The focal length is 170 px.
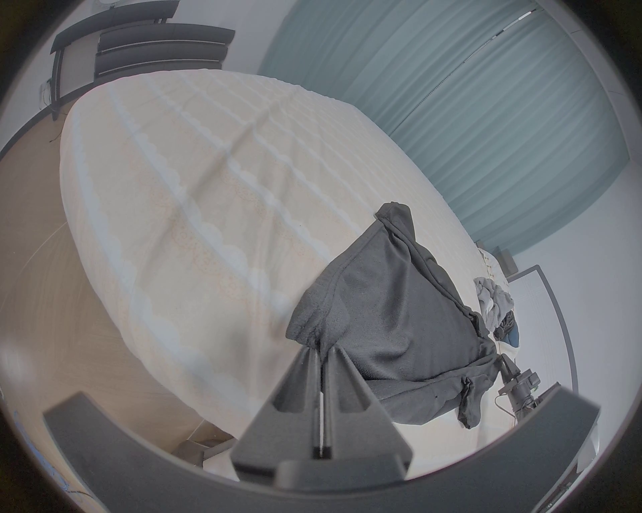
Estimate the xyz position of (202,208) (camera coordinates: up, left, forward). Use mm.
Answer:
(41, 103, 129)

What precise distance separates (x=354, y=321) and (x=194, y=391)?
138mm

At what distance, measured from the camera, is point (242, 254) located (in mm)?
135

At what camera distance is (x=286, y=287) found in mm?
143

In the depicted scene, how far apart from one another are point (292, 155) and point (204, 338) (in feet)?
0.81

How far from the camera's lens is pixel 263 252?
14.6 centimetres

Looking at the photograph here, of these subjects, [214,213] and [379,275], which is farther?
[379,275]

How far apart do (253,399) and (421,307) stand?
9.30 inches

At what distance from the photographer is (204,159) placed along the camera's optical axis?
148 mm

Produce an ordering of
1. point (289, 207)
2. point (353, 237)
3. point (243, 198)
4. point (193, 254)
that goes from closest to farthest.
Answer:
point (193, 254) → point (243, 198) → point (289, 207) → point (353, 237)

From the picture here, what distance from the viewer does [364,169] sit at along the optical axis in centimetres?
36.0

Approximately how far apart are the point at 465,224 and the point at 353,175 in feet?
5.36

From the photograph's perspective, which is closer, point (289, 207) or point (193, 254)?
point (193, 254)

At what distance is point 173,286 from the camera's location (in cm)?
9.7

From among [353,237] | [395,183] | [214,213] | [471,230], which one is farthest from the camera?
[471,230]

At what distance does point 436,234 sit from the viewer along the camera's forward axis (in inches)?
18.08

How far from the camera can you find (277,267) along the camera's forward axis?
5.77 inches

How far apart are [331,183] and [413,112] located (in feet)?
4.80

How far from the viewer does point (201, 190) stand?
134mm

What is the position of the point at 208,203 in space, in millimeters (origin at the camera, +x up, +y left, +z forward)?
(47, 100, 135)

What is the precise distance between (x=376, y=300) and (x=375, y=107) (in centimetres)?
163.5

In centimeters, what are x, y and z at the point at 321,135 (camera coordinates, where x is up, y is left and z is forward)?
(26.1, -0.1, 32.9)

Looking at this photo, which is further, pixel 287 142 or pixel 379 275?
pixel 287 142
